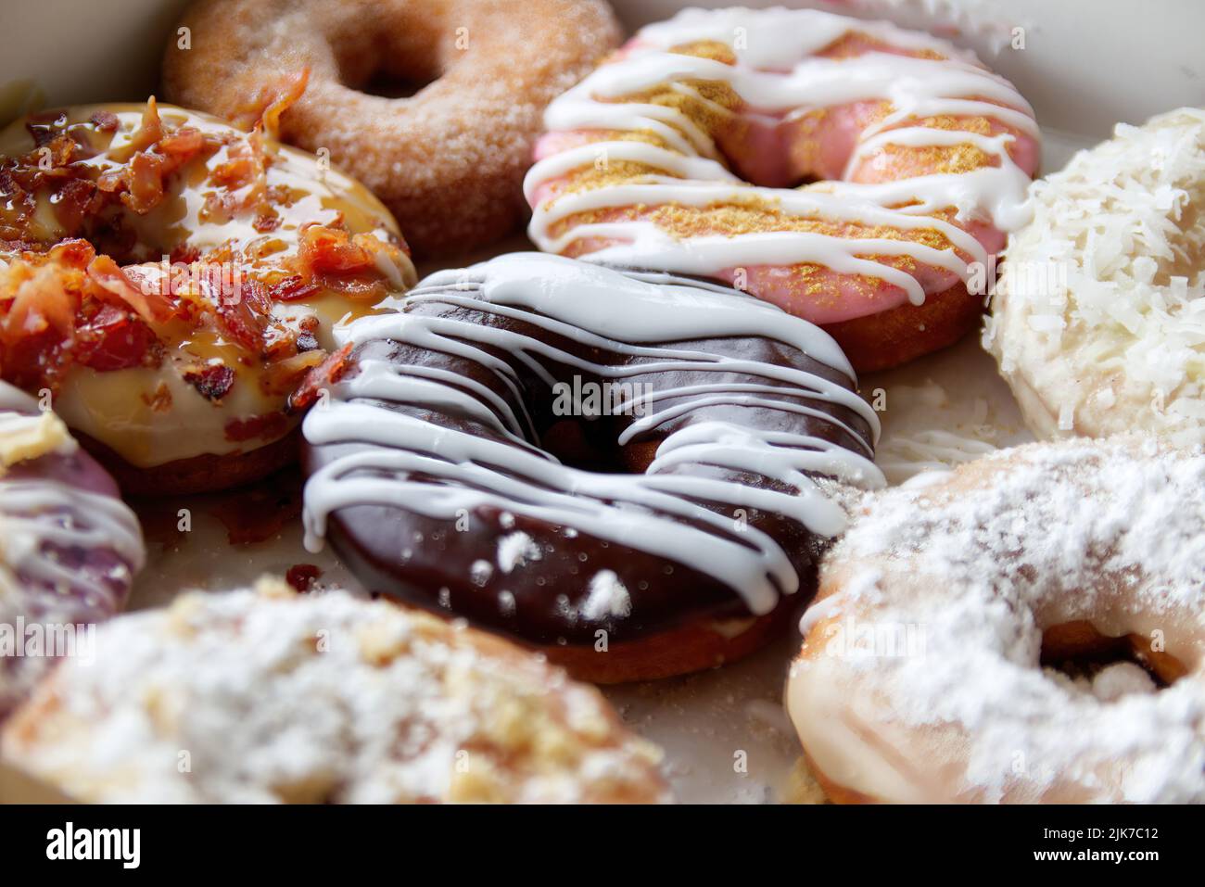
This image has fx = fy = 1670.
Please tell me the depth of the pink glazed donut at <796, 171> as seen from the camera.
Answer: 33.5 cm
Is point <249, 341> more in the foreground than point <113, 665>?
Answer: No
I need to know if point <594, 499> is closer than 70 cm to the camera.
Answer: Yes
